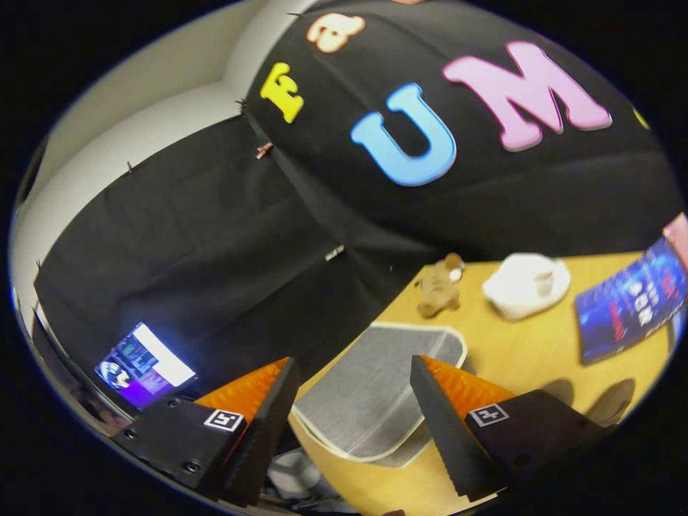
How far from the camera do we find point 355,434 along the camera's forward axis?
8.69 inches

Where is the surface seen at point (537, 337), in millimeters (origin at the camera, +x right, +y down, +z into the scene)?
(373, 174, 315)

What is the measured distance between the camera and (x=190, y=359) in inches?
32.81

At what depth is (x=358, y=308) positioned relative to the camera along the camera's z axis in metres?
1.125

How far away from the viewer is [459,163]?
0.555 m

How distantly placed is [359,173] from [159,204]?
101.3 cm

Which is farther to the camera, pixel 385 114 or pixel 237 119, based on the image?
pixel 237 119

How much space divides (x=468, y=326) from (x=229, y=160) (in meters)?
1.385

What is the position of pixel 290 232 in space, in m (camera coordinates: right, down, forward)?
(-0.260, -0.143, 1.119)

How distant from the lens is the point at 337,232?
3.780 feet

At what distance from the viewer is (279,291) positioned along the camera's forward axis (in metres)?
1.046

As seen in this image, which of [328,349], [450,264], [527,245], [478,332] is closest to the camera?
[478,332]

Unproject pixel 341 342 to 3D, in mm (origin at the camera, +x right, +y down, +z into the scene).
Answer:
(-15, 464, 1066)

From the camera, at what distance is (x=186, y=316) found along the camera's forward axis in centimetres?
87.0

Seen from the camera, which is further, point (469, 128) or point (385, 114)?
point (385, 114)

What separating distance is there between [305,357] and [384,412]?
0.864 meters

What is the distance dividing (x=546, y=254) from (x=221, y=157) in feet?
5.055

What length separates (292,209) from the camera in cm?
114.6

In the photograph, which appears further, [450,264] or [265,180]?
[265,180]

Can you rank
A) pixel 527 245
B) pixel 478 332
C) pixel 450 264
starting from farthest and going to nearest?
pixel 450 264 → pixel 527 245 → pixel 478 332

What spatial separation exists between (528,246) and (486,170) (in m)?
0.284

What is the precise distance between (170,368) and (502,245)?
52.83 inches

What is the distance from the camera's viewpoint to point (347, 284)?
114.2cm
